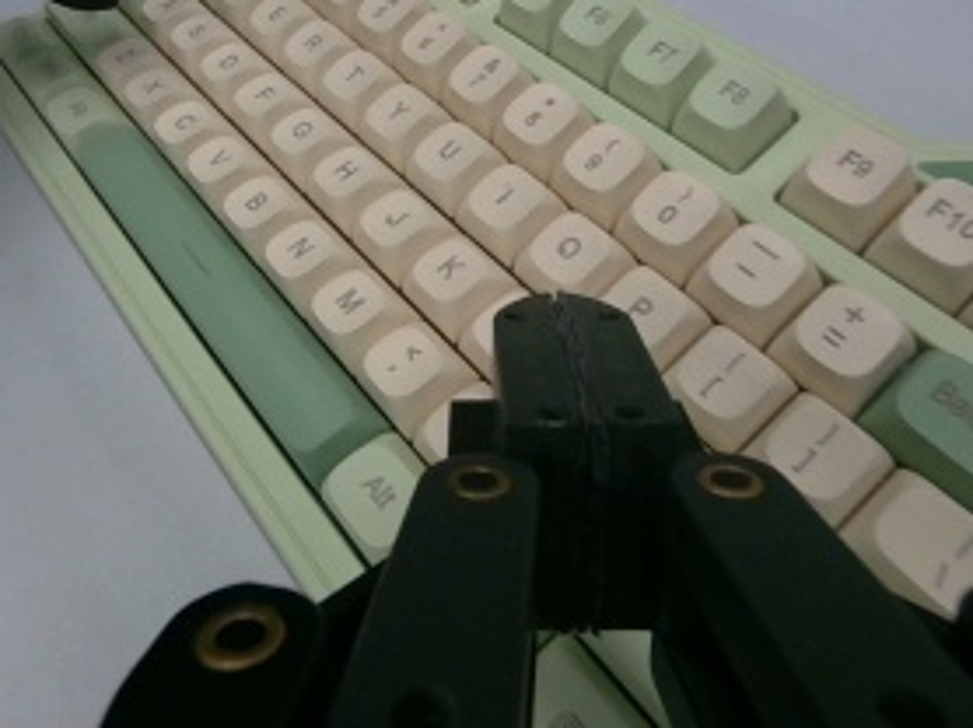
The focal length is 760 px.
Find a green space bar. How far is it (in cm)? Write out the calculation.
Position in the image: (316, 411)
Edges: (189, 319), (254, 266)
Size in pixels = √((254 − 189)² + (319 − 266)²) = 84 px
True size ≈ 1.7 cm
Depth = focal length × true size / size in pixels = 760 × 1.7 / 84 = 15.4 cm
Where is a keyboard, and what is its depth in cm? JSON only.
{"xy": [383, 127], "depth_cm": 17.4}
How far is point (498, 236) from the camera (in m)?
0.154
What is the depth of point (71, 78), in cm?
21.0
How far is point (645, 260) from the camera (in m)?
0.146
